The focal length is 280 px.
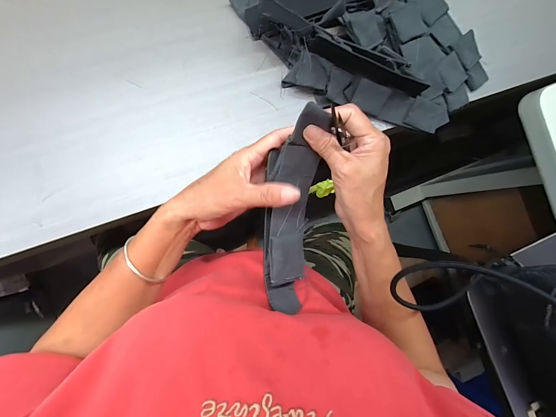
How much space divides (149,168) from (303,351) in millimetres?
337

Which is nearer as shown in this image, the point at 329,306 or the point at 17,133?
the point at 329,306

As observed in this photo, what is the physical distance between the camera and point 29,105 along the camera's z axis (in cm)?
39.6

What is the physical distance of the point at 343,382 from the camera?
20.8 cm

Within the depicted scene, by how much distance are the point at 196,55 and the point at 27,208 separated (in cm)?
32.6

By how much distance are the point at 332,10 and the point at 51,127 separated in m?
0.430

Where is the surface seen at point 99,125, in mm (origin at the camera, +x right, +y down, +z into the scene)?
(-263, -122, 409)

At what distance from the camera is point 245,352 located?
0.688 ft

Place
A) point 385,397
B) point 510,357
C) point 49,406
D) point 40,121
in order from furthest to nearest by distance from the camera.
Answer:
point 40,121, point 510,357, point 385,397, point 49,406

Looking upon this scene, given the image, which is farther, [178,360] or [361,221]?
[361,221]

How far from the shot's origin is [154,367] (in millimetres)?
184

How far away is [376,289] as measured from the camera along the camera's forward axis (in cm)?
31.0

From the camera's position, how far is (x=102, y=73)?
411mm

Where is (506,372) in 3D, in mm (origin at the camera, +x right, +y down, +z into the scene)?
(302, 217, 366)

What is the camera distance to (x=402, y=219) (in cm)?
128.1

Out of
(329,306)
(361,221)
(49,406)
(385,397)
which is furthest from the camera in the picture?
(329,306)

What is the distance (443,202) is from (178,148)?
1012mm

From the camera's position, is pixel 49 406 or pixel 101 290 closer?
pixel 49 406

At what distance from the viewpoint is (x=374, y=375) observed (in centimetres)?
21.2

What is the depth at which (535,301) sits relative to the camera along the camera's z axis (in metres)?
0.347

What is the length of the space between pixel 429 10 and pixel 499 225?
2.316 feet

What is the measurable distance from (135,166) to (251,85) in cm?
21.6

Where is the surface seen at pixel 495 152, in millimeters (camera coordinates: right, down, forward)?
(834, -213, 1062)
